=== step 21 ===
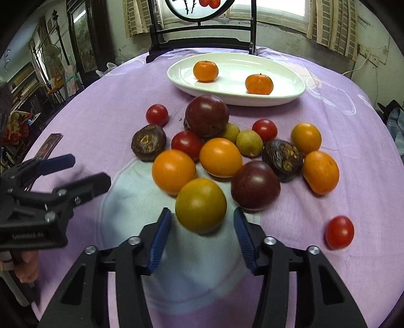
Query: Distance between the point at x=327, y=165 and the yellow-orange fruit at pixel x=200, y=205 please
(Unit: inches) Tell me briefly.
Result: Around 4.7 inches, point to point.
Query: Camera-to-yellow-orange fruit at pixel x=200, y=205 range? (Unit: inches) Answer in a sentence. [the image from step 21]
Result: It's 4.0 inches away.
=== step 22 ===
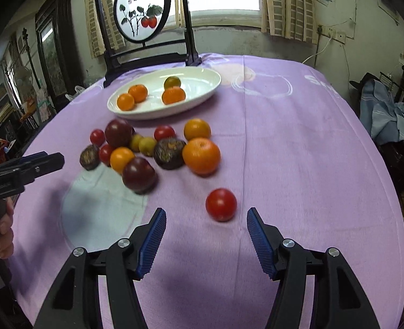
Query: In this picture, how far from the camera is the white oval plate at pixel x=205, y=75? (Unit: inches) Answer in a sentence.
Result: It's roughly 14.5 inches from the lens.
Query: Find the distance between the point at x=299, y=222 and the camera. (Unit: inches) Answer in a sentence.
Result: I'd estimate 5.5 inches.
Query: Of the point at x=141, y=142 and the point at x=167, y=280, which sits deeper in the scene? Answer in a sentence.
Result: The point at x=141, y=142 is further.
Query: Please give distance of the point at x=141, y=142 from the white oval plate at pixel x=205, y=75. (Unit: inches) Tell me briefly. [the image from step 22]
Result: About 10.2 inches apart.
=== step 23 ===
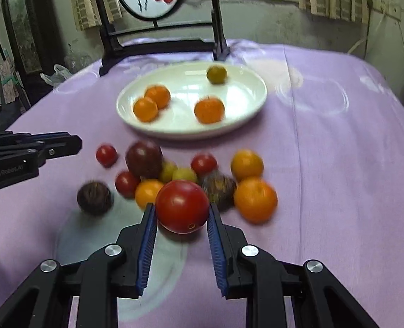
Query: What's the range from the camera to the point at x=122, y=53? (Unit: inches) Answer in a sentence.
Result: I'd estimate 22.7 inches.
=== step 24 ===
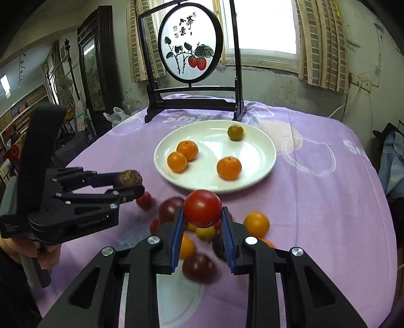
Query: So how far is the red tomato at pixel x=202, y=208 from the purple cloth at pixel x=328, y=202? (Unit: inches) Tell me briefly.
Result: Around 9.9 inches, point to point.
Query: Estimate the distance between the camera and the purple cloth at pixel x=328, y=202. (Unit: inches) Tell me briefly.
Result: 8.3 inches, roughly.
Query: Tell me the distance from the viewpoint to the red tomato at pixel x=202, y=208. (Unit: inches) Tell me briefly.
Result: About 4.3 inches.
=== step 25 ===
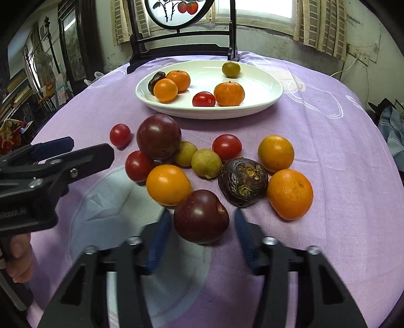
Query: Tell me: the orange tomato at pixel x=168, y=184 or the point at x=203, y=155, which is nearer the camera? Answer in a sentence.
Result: The closer one is the orange tomato at pixel x=168, y=184.
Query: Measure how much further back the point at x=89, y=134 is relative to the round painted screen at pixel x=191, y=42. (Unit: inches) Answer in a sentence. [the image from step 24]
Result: That's about 47.4 inches.
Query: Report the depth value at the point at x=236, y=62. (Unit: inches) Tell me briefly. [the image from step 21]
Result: Roughly 11.9 inches from the viewpoint.
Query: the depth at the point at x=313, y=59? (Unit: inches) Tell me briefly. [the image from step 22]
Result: Roughly 28.9 inches.
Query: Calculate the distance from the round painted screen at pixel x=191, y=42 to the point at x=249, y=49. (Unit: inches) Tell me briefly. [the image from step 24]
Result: Just about 27.9 inches.
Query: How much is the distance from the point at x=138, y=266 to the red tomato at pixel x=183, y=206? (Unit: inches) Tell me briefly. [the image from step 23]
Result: Around 1.8 inches, point to point.
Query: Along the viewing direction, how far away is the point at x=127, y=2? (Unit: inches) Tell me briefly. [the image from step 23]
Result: Depth: 18.9 inches.
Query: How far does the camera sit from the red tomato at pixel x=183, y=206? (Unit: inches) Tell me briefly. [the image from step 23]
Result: Close to 4.4 inches.
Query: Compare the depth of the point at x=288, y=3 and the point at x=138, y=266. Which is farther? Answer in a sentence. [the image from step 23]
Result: The point at x=288, y=3 sits farther back.
